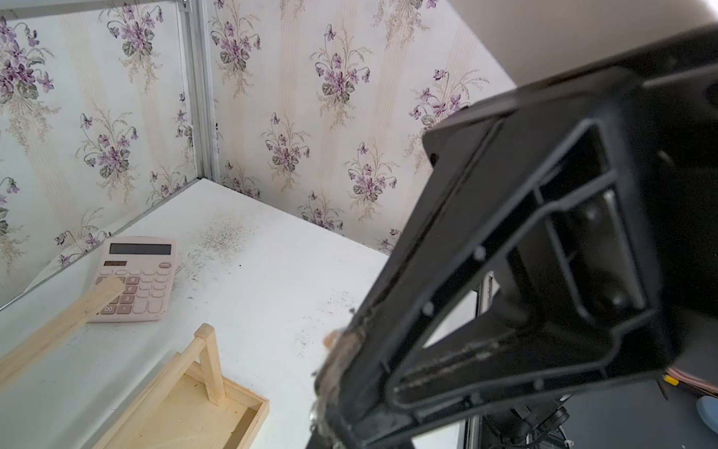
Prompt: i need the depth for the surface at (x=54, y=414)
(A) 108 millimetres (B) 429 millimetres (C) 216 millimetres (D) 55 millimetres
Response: B

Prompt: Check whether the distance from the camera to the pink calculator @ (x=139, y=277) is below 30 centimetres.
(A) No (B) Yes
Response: A

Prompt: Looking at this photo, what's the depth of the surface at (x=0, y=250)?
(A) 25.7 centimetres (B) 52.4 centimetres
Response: B

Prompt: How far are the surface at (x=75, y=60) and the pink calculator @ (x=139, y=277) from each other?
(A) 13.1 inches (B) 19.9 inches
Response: A

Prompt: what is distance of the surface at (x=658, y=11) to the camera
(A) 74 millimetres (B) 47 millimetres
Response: A

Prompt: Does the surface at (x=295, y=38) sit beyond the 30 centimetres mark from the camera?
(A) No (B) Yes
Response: B

